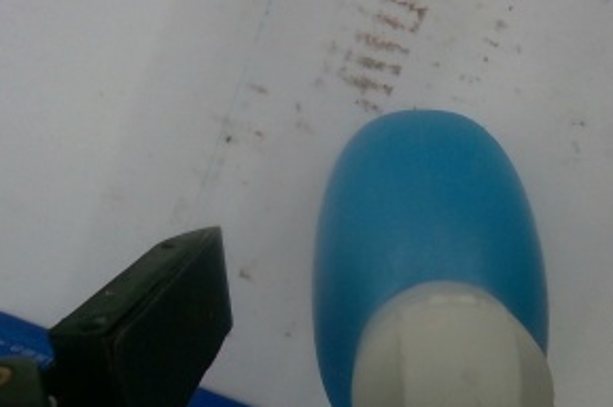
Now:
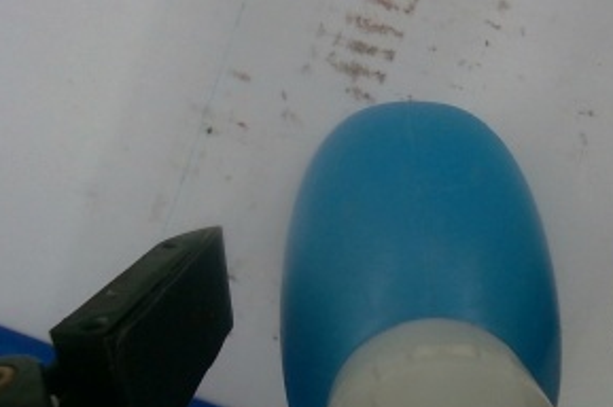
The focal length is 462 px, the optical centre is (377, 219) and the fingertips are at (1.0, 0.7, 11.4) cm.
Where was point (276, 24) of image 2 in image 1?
[292, 41]
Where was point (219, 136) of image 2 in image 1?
[237, 144]
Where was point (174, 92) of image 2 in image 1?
[196, 103]
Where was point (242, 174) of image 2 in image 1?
[259, 180]
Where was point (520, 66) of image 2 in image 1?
[517, 81]
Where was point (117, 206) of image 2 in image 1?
[141, 209]
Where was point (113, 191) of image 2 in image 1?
[137, 195]
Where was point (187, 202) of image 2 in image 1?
[207, 205]
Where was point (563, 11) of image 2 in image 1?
[556, 30]
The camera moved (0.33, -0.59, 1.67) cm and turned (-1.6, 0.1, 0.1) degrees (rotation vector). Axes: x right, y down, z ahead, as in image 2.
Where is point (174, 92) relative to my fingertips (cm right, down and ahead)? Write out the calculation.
Same point in image 1: (196, 103)
Lens distortion: small
Without the rotation = (196, 103) rotated by (1.6, -0.1, -0.1) degrees = (194, 89)
Shift in x = 194 - 174 = 20 px
Pixels from centre = 194 - 377 = -183 px
Depth = (focal length * move right - pixels from centre * move ahead) / shift = (462 * 0.33 - (-183) * 1.67) / 20 = (152.46 - (-305.61)) / 20 = 458.07 / 20 = 22.9 cm
Right of the camera = (x - centre x) * depth / focal length = (174 - 377) * 22.9 / 462 = -10.1 cm
Down from the camera = (y - centre y) * depth / focal length = (92 - 219) * 22.9 / 462 = -6.3 cm
From the fingertips = (right, down, depth) - fingertips = (-10.1, -6.3, 22.9) - (1.0, 0.7, 11.4) = (-11.1, -7.0, 11.5) cm
Between the fingers? no
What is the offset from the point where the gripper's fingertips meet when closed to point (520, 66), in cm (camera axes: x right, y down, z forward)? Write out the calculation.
Same point in image 1: (517, 81)
Lens distortion: small
Without the rotation = (517, 81) rotated by (1.6, -0.1, -0.1) degrees = (517, 67)
Shift in x = 517 - 520 = -3 px, too small to triangulate
Depth: about 23.0 cm
Right of the camera = (x - centre x) * depth / focal length = (520 - 377) * 23.0 / 462 = 7.1 cm
Down from the camera = (y - centre y) * depth / focal length = (66 - 219) * 23.0 / 462 = -7.6 cm
From the fingertips = (right, down, depth) - fingertips = (7.1, -7.6, 23.0) - (1.0, 0.7, 11.4) = (6.1, -8.3, 11.6) cm
Between the fingers? no
